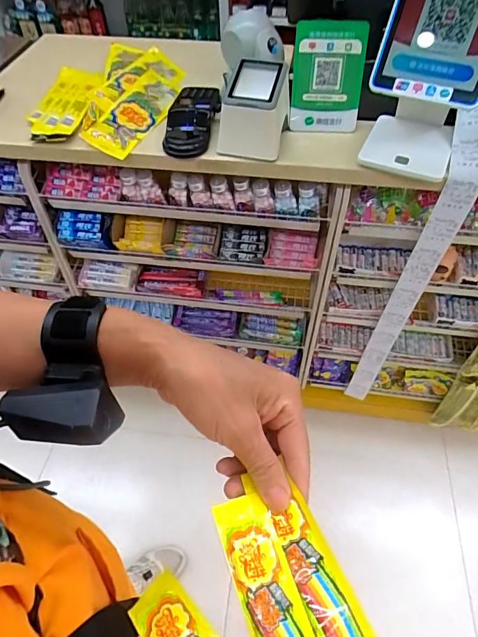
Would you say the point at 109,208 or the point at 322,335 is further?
the point at 322,335

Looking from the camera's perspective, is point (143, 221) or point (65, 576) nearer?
point (65, 576)

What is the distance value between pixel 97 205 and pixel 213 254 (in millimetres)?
250

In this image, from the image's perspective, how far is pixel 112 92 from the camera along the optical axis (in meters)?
0.742

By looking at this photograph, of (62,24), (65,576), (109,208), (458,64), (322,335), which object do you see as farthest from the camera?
(62,24)

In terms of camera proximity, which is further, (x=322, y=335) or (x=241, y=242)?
(x=322, y=335)

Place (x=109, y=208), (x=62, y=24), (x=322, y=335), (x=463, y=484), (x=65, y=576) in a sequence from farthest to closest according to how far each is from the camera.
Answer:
(x=62, y=24), (x=463, y=484), (x=322, y=335), (x=109, y=208), (x=65, y=576)

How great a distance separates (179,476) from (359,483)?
55.7 cm

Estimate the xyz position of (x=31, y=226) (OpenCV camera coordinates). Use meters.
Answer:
(-0.449, -0.198, 0.886)

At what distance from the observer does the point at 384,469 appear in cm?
122.9

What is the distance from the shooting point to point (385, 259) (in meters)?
0.876

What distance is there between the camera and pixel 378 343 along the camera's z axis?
0.970m

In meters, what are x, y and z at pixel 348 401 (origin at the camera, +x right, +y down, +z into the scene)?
(0.321, 0.243, 1.206)

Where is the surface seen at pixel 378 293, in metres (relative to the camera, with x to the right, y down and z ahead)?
(0.323, -0.057, 0.952)

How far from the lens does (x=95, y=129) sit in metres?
0.699

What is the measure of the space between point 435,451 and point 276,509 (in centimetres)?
113.7

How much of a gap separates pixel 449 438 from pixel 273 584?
45.82 inches

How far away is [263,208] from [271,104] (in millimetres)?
193

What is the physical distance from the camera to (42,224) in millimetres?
866

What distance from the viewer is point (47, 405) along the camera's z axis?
24.0 cm

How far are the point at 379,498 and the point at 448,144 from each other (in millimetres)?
991

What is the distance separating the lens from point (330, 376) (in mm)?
1146

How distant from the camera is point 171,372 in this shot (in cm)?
24.6
